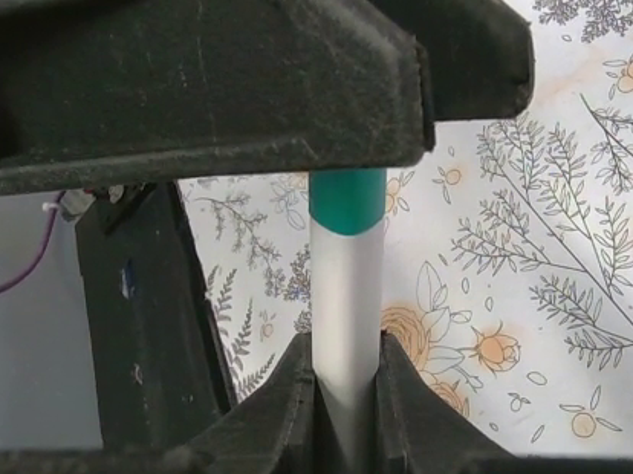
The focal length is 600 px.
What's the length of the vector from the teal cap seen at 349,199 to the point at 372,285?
0.017 metres.
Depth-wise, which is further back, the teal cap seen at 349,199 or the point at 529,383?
The point at 529,383.
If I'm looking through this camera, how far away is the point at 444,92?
0.087 metres.
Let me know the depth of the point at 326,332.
0.105 metres.
